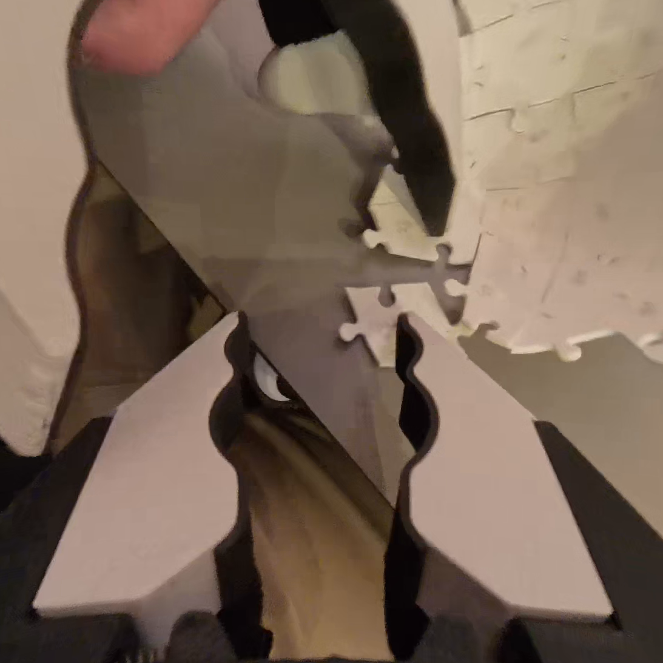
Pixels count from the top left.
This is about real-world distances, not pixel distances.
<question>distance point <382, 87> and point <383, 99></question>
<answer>0.003 metres.</answer>
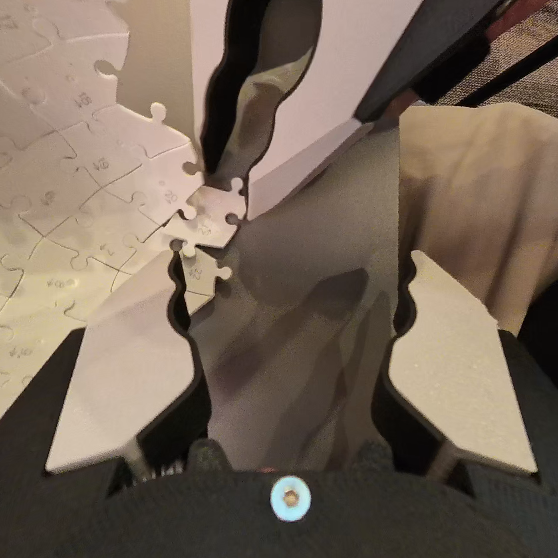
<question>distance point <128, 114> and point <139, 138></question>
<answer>0.008 metres.</answer>
